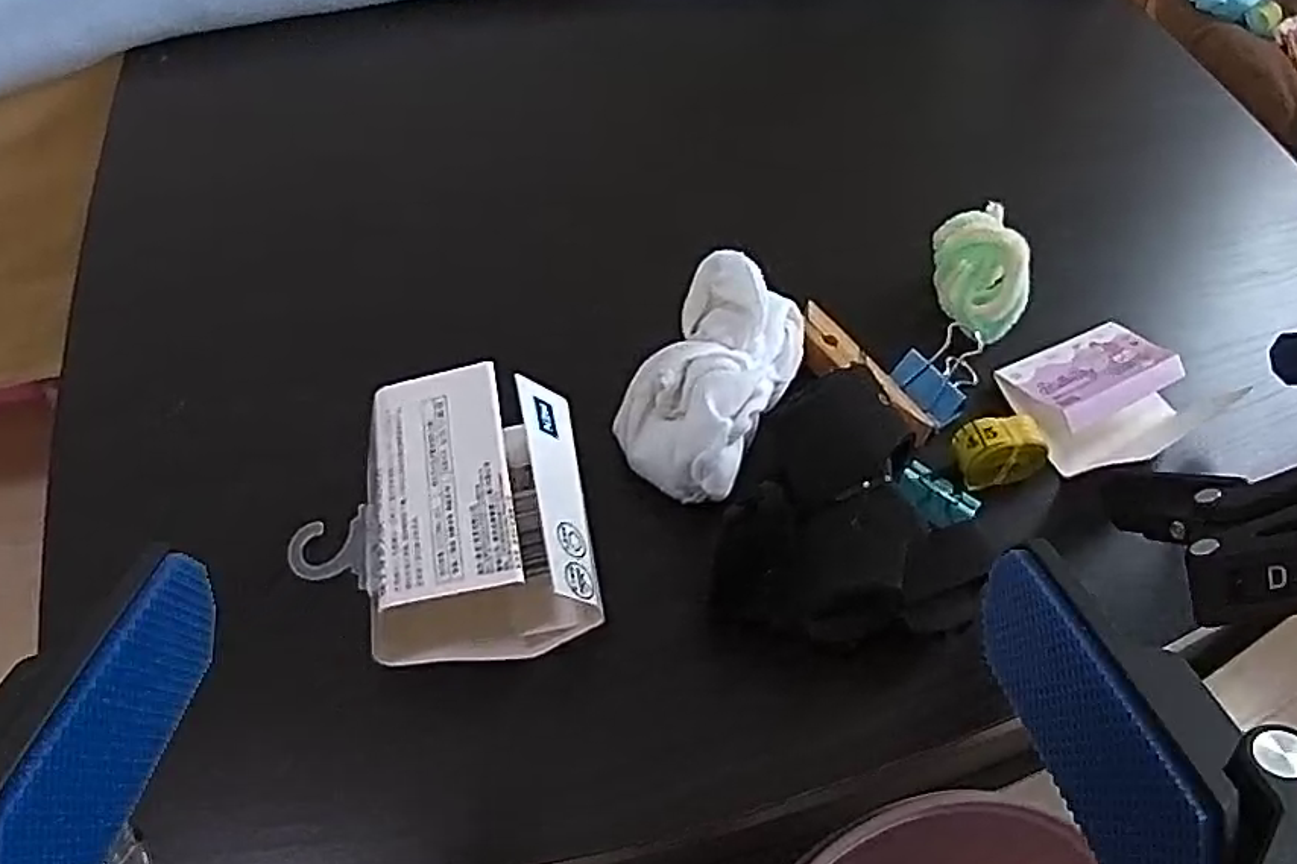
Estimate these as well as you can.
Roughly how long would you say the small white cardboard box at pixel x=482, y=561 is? Approx. 7.5 cm
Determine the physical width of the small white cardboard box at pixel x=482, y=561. Approx. 5.2 cm
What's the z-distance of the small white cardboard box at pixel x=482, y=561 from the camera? Approx. 20.4 cm
